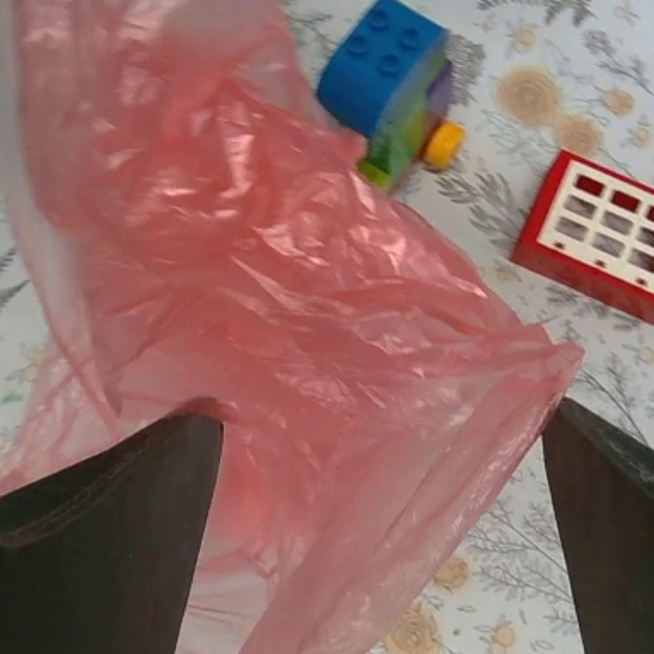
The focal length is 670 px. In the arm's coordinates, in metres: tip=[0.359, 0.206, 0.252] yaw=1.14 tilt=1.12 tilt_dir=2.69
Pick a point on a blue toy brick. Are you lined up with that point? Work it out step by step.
Blue toy brick: at (395, 45)
Where the gripper would land if lowered vertically: (371, 464)
Offset right in the picture ≈ 0.008 m
Offset up in the picture ≈ 0.171 m
Picture right, in the arm's axes = (cos(yaw), sin(yaw)) = (cos(1.14), sin(1.14)) = (0.418, 0.909)
Picture up, in the arm's axes = (-sin(yaw), cos(yaw)) = (-0.909, 0.418)
Move = offset right × picture right + offset up × picture up = 0.008 × (0.418, 0.909) + 0.171 × (-0.909, 0.418) = (-0.152, 0.079) m
Target = tip + move = (0.359, 0.206) + (-0.152, 0.079) = (0.207, 0.285) m
Length of the move = √((-0.152)² + 0.079²) = 0.171 m
Lined up (within 0.02 m)? 0.171 ≥ 0.02, so no
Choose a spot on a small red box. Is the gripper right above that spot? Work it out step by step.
Small red box: at (603, 234)
Where the gripper would land if lowered vertically: (371, 464)
Offset right in the picture ≈ 0.128 m
Offset up in the picture ≈ 0.123 m
Picture right, in the arm's axes = (cos(yaw), sin(yaw)) = (cos(1.14), sin(1.14)) = (0.418, 0.909)
Picture up, in the arm's axes = (-sin(yaw), cos(yaw)) = (-0.909, 0.418)
Move = offset right × picture right + offset up × picture up = 0.128 × (0.418, 0.909) + 0.123 × (-0.909, 0.418) = (-0.058, 0.168) m
Target = tip + move = (0.359, 0.206) + (-0.058, 0.168) = (0.301, 0.374) m
Length of the move = √((-0.058)² + 0.168²) = 0.178 m
Lined up (within 0.02 m)? 0.178 ≥ 0.02, so no
